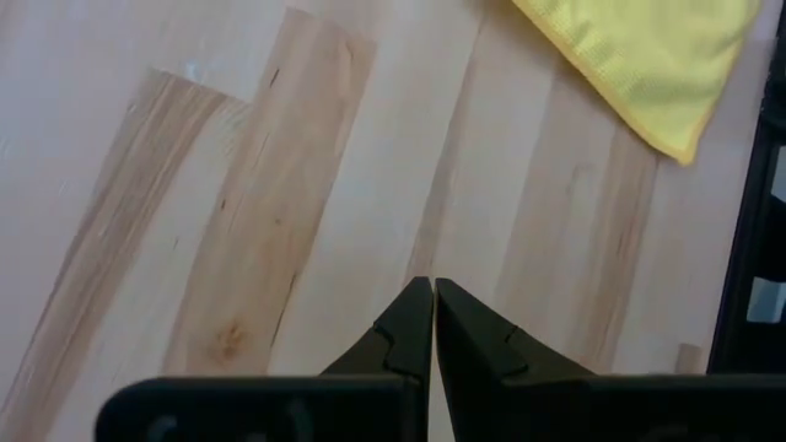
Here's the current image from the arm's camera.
What advance is still needed to bring the fingertips level with the yellow towel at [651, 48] (centimeters)?
14.8cm.
lateral delta fingertips to the yellow towel
(Unit: centimeters)
Right 13.4cm.
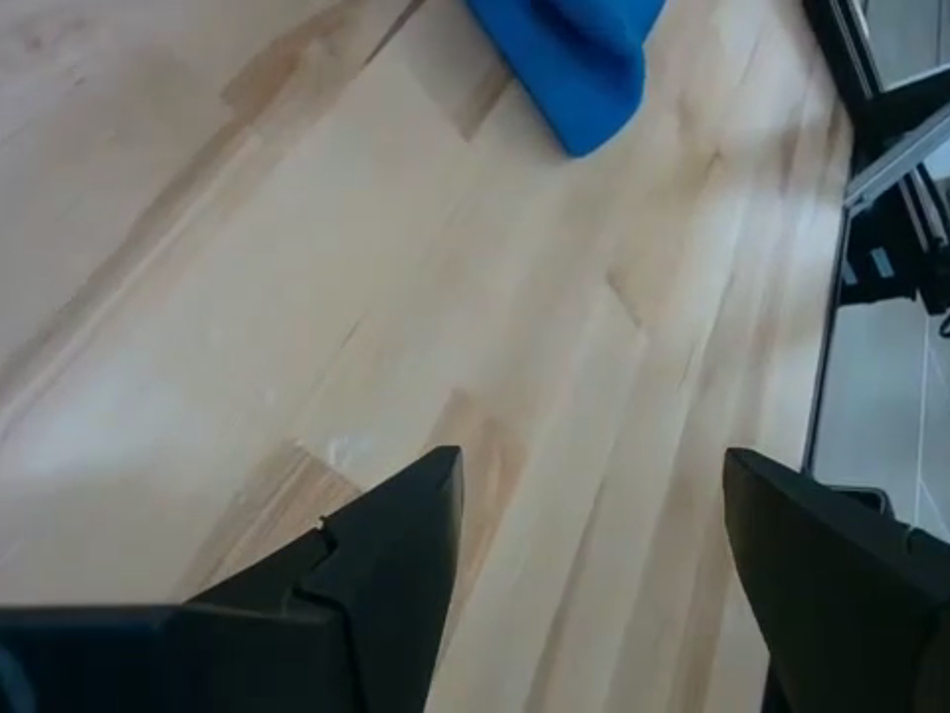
What advance is still needed to bring the fingertips level with the blue towel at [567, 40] (centimeters)?
19.0cm.
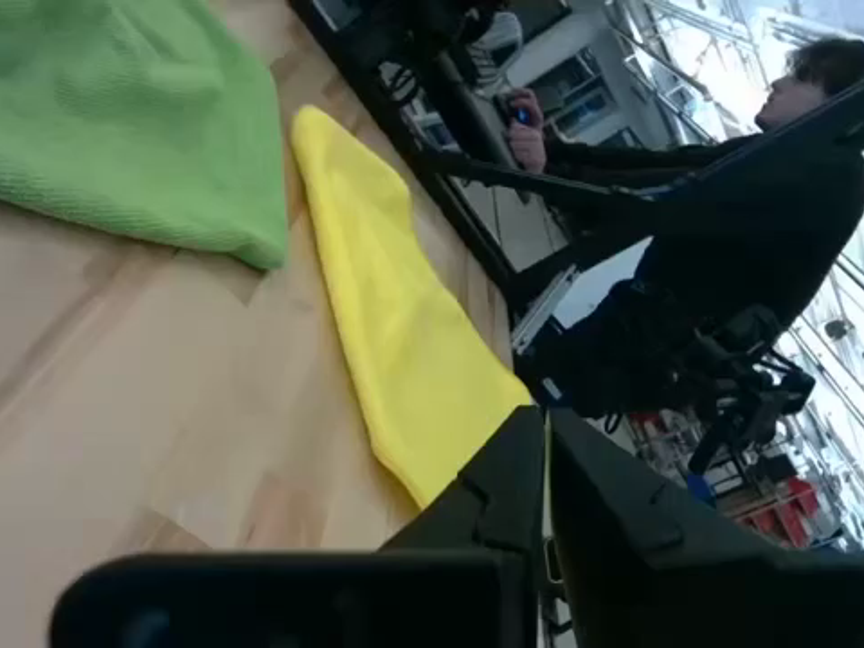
What advance is still needed to bring the fingertips level with the yellow towel at [440, 393] (centimeters)?
23.8cm.
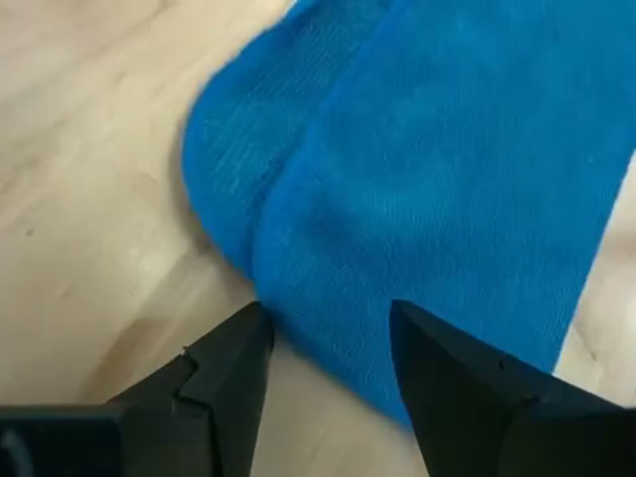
What advance is still needed to bring the fingertips level with the cloth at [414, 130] (centimeters)?
3.6cm.
